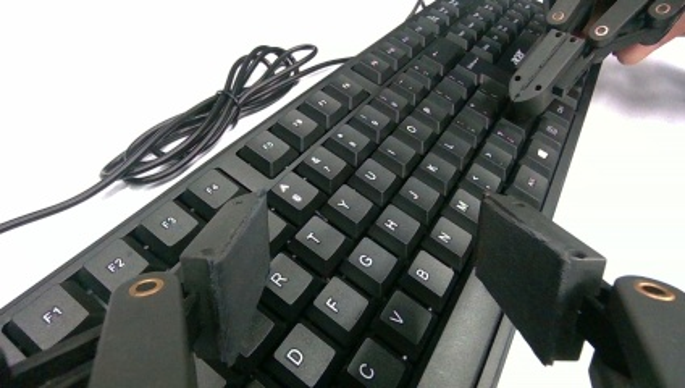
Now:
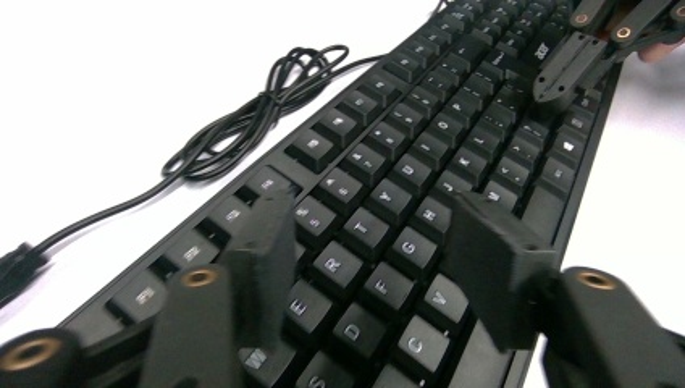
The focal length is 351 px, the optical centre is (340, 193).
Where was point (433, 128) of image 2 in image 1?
[401, 132]
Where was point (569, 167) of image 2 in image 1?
[542, 175]
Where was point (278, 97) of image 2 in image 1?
[237, 97]
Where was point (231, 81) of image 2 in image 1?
[190, 79]
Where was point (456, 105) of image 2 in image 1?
[426, 109]
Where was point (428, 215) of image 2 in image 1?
[390, 225]
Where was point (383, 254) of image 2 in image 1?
[337, 267]
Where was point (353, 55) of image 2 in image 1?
[321, 56]
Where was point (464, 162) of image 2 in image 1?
[432, 168]
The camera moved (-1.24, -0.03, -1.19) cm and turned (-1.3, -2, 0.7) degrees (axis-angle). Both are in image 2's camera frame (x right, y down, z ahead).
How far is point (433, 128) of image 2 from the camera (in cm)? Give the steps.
Match in image 1: (401, 132)
Lens distortion: small
With the camera's turn undone = (401, 132) rotated by (1.3, 2, -0.7) degrees = (413, 122)
Parallax in x = 413 - 433 = -20 px
Pixels from centre = 413 - 340 = 73 px
Depth = (focal length * move right - pixels from centre * move ahead) / parallax = (351 * (-1.24) - 73 * (-1.19)) / (-20) = (-435.24 - (-86.87)) / (-20) = -348.37 / (-20) = 17.4 cm
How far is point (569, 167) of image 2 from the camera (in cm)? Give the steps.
Match in image 1: (542, 175)
Lens distortion: small
With the camera's turn undone = (542, 175) rotated by (1.3, 2, -0.7) degrees = (559, 164)
Parallax in x = 559 - 569 = -10 px
Pixels from centre = 559 - 340 = 219 px
Depth = (focal length * move right - pixels from centre * move ahead) / parallax = (351 * (-1.24) - 219 * (-1.19)) / (-10) = (-435.24 - (-260.61)) / (-10) = -174.63 / (-10) = 17.5 cm
